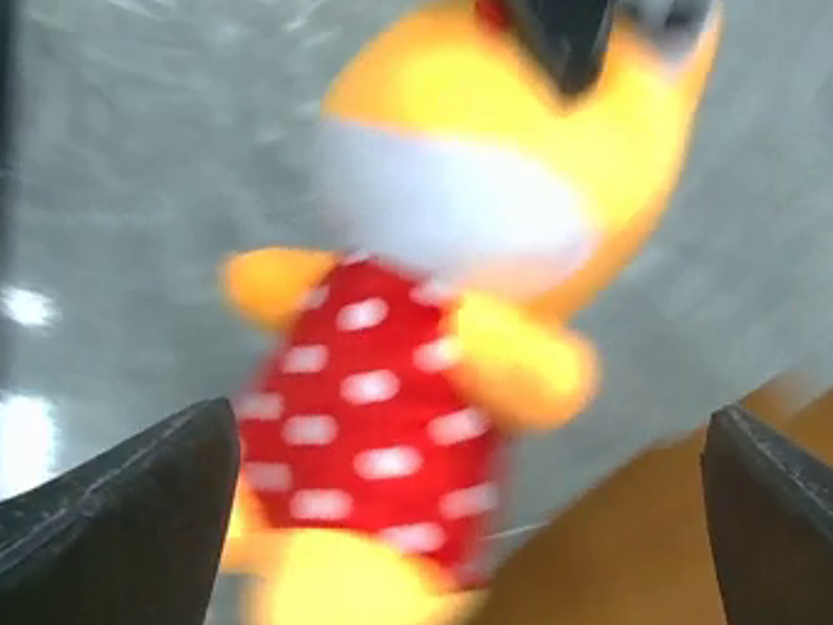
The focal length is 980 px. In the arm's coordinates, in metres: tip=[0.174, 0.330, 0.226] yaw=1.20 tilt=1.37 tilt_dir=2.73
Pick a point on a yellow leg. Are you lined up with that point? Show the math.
Yellow leg: at (338, 606)
Going straight down, the gripper lands at: (391, 566)
Offset right in the picture ≈ -0.011 m
Offset up in the picture ≈ -0.010 m
Picture right, in the arm's axes = (cos(yaw), sin(yaw)) = (cos(1.20), sin(1.20)) = (0.362, 0.932)
Picture up, in the arm's axes = (-sin(yaw), cos(yaw)) = (-0.932, 0.362)
Move = offset right × picture right + offset up × picture up = -0.011 × (0.362, 0.932) + (-0.010) × (-0.932, 0.362) = (0.005, -0.014) m
New position = tip + move = (0.174, 0.330) + (0.005, -0.014) = (0.179, 0.316) m
Distance to move = √(0.005² + (-0.014)²) = 0.015 m
Lined up (within 0.02 m)? 0.015 < 0.02, so yes
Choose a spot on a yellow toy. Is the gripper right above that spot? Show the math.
Yellow toy: at (492, 197)
Going straight down, the gripper lands at: (391, 566)
Offset right in the picture ≈ 0.017 m
Offset up in the picture ≈ 0.084 m
Picture right, in the arm's axes = (cos(yaw), sin(yaw)) = (cos(1.20), sin(1.20)) = (0.362, 0.932)
Picture up, in the arm's axes = (-sin(yaw), cos(yaw)) = (-0.932, 0.362)
Move = offset right × picture right + offset up × picture up = 0.017 × (0.362, 0.932) + 0.084 × (-0.932, 0.362) = (-0.072, 0.046) m
New position = tip + move = (0.174, 0.330) + (-0.072, 0.046) = (0.102, 0.376) m
Distance to move = √((-0.072)² + 0.046²) = 0.085 m
Lined up (within 0.02 m)? 0.085 ≥ 0.02, so no
